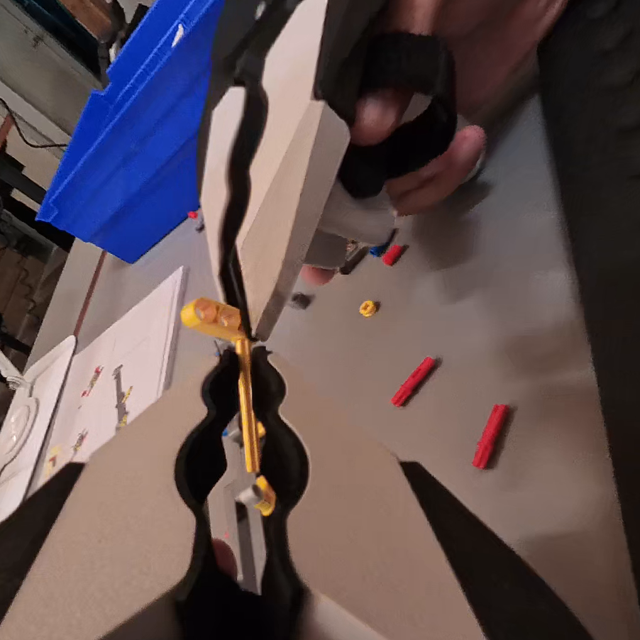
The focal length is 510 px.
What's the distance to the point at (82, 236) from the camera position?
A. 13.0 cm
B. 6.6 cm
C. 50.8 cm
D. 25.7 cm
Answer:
C
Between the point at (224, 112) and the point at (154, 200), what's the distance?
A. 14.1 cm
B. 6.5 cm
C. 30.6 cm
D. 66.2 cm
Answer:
C
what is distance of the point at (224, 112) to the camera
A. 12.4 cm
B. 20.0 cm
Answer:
B
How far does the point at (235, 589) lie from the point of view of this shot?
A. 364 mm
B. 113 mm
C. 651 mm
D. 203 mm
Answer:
D
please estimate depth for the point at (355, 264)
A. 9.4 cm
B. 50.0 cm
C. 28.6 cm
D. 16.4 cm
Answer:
C
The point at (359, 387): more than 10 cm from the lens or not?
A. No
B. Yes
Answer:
B
